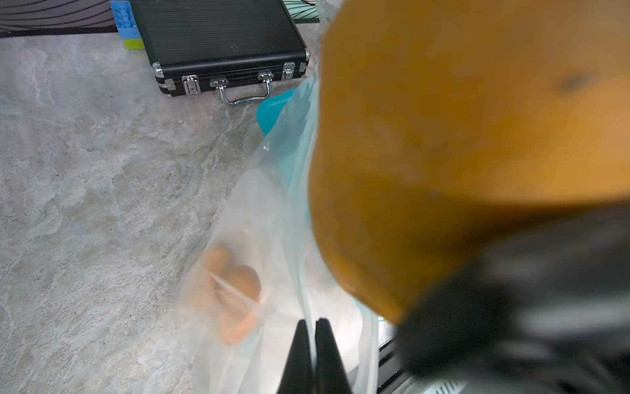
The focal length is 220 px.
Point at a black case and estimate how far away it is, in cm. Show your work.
Position in the image: (217, 44)
Endpoints: (147, 52), (308, 52)
Size in the image = 308 - 147 = 161 px
True size ≈ 29.4 cm
Distance = focal length · true size / size in the image = 220 · 29.4 / 161 = 40.2 cm
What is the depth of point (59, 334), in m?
0.28
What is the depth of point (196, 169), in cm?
39.3
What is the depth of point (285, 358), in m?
0.32
